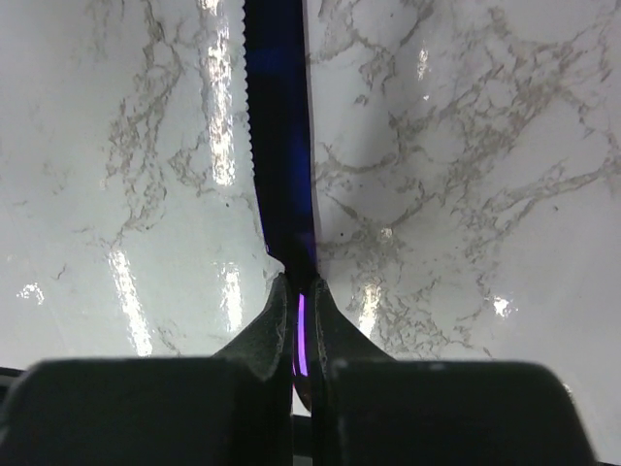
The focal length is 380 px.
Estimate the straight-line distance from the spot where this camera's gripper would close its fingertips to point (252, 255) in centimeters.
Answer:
2.4

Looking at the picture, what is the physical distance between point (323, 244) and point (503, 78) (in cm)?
7.9

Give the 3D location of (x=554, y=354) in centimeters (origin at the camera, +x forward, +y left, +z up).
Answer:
(16.0, -10.5, -5.2)

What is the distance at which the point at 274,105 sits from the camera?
0.119 meters

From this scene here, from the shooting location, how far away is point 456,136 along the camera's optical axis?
0.389 feet

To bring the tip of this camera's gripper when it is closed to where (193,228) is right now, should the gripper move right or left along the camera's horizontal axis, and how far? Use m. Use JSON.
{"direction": "left", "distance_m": 0.043}

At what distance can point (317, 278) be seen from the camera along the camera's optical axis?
148 millimetres

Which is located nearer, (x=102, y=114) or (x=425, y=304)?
(x=102, y=114)

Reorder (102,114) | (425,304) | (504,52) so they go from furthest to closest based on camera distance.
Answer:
(425,304) > (102,114) > (504,52)

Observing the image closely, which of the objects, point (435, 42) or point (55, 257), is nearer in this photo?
point (435, 42)

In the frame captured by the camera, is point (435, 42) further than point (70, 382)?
Yes

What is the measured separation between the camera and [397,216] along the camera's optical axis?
0.136 meters

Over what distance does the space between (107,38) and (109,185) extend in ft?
0.172

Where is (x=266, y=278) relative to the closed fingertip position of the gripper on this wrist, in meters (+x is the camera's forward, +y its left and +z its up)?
(0.009, 0.016, 0.002)

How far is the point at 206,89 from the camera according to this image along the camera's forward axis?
0.121 meters

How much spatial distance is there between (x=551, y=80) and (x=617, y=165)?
0.036m

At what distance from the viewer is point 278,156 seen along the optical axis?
0.418 feet

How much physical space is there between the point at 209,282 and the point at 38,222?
75 millimetres

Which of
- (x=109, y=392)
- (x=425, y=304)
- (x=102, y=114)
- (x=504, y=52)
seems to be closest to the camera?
(x=109, y=392)

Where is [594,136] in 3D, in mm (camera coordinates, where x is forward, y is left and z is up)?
(113, -86, 29)

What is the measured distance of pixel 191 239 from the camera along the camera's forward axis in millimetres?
152

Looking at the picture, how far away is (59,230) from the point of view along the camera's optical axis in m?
0.159

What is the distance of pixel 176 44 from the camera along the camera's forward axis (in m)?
0.114

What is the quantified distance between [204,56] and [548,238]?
13.0 centimetres

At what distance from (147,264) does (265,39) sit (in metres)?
0.104

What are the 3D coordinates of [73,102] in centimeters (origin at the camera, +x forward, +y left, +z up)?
(12.8, 8.0, 4.5)

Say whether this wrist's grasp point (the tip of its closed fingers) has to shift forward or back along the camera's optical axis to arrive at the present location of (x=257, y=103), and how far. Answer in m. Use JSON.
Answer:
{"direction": "back", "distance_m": 0.029}
